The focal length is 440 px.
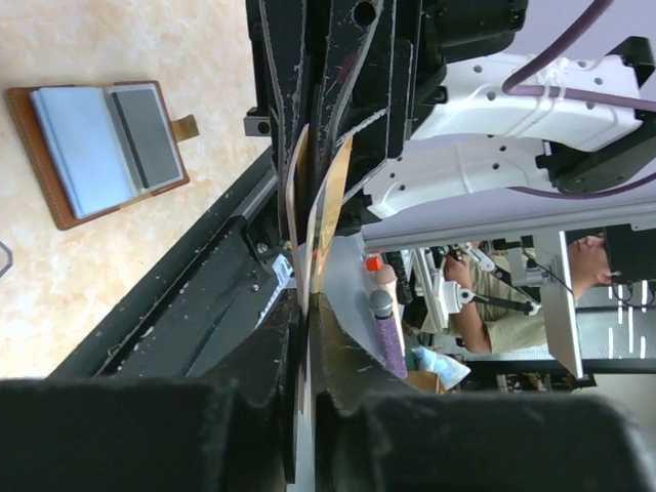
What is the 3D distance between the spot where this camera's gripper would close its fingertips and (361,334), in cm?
74.6

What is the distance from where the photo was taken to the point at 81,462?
0.029m

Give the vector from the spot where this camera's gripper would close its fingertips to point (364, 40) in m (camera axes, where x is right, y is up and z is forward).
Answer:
(0.021, 0.091, 0.005)

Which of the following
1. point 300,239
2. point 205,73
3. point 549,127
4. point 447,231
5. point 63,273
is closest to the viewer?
point 300,239

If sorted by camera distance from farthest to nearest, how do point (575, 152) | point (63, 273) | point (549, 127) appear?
1. point (575, 152)
2. point (549, 127)
3. point (63, 273)

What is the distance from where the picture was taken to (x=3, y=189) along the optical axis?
28.2 cm

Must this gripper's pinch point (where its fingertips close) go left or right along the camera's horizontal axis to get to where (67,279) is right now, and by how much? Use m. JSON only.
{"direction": "left", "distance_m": 0.186}

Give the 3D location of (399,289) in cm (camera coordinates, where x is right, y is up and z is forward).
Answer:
(18.1, -11.2, 115.5)

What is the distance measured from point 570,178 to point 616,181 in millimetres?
40

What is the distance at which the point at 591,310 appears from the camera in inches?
205.04

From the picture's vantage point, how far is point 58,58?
0.332 meters

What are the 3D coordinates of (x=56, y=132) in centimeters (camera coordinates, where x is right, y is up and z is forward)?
(-20.0, 8.3, 31.2)

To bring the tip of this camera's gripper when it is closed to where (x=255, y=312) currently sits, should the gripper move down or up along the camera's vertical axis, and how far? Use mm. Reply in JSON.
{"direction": "down", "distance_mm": 62}

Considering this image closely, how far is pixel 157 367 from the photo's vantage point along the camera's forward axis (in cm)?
38.7

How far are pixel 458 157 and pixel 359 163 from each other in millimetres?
327

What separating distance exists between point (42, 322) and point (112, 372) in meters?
0.074

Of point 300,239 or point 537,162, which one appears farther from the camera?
point 537,162

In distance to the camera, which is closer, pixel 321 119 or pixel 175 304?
pixel 321 119

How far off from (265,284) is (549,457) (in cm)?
55.1

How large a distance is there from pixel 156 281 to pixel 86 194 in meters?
0.108

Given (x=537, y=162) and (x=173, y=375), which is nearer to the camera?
(x=173, y=375)

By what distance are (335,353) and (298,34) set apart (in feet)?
0.385

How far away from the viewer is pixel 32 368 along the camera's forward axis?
0.286m

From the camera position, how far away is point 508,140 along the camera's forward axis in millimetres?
466

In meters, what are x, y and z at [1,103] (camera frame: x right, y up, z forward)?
(-0.223, 0.098, 0.286)

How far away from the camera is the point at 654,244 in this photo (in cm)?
92.8

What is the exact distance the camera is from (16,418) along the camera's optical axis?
3.0 centimetres
